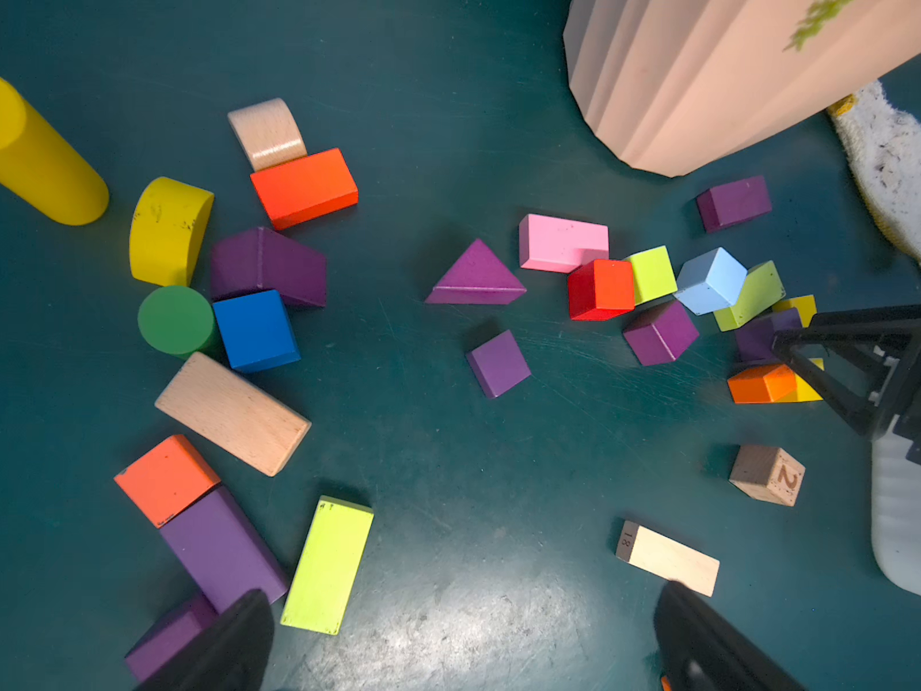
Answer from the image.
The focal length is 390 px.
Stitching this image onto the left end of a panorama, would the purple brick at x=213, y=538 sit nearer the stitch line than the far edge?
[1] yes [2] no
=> [2]
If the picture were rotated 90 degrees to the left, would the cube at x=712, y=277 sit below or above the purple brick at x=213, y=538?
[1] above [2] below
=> [1]
